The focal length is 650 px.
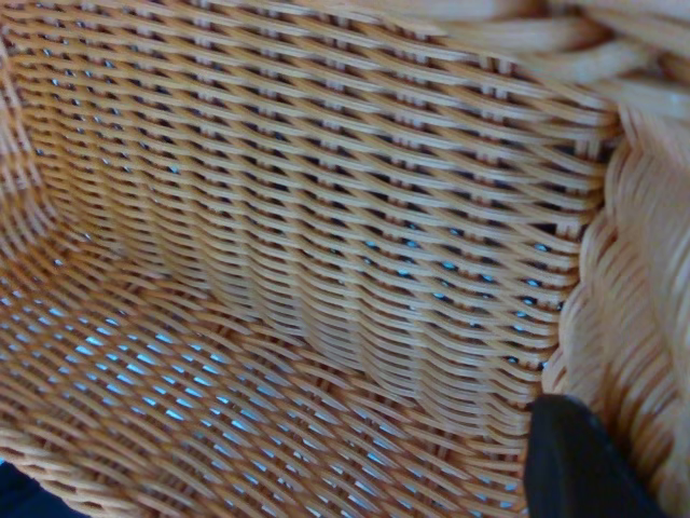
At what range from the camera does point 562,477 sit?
9.5 cm

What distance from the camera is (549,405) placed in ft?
0.387

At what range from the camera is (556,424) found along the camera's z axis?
11.0 cm

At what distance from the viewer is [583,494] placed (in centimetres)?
9.1
